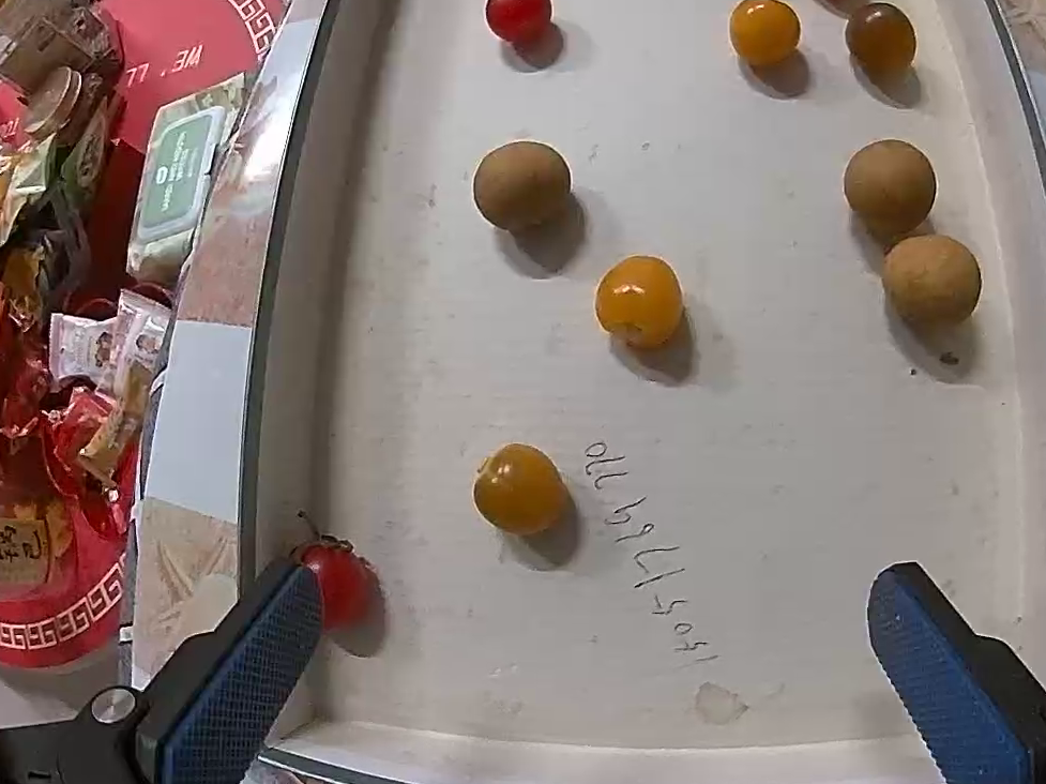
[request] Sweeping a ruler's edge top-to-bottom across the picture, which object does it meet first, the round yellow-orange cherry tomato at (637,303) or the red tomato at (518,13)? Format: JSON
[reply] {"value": "the red tomato"}
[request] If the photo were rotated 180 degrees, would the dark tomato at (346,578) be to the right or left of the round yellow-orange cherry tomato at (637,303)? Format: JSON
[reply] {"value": "right"}
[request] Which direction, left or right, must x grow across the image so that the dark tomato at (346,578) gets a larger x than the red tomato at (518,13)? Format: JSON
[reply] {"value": "left"}
